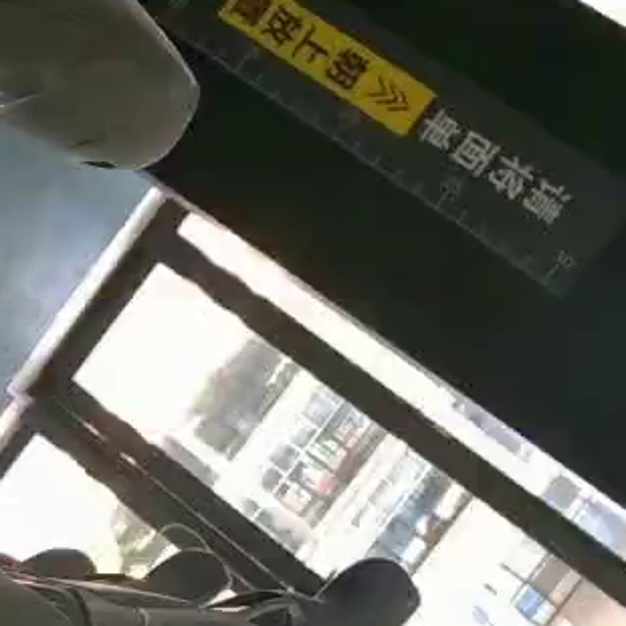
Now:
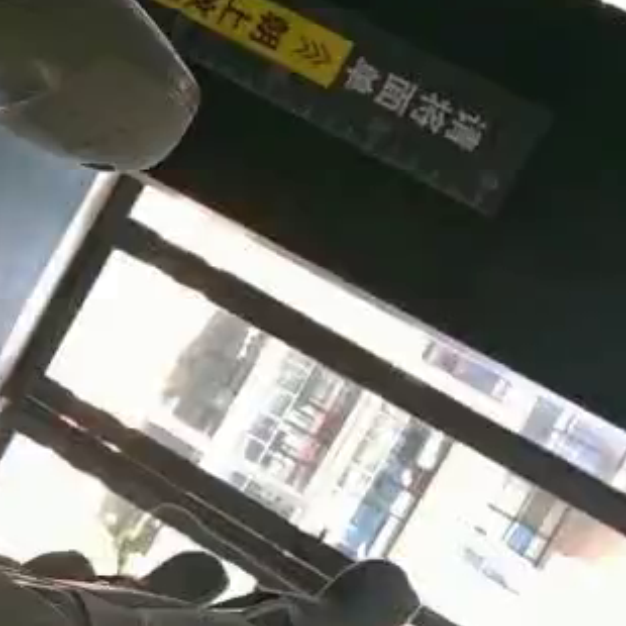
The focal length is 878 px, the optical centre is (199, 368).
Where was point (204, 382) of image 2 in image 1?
[230, 405]
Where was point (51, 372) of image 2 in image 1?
[79, 378]
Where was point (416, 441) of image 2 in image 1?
[436, 490]
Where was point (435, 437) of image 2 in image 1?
[455, 488]
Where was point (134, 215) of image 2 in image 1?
[180, 233]
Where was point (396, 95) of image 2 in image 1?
[475, 155]
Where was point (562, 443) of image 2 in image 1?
[583, 512]
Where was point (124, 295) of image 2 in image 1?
[160, 312]
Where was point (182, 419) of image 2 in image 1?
[203, 439]
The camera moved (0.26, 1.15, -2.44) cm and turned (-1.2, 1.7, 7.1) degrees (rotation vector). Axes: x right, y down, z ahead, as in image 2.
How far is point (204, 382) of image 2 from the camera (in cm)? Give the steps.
In image 1: (230, 405)
Lens distortion: small
Without the rotation = (230, 405) rotated by (1.2, -1.7, -7.1) degrees = (207, 384)
Disparity in x = 207 - 204 = 3 px, too small to triangulate
Depth by eye: about 259.7 cm
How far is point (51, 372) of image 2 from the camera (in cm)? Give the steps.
In image 1: (79, 378)
Lens distortion: small
Without the rotation = (79, 378) rotated by (1.2, -1.7, -7.1) degrees = (53, 376)
Disparity in y = 376 - 372 = 4 px, too small to triangulate
Depth by eye: about 262.8 cm
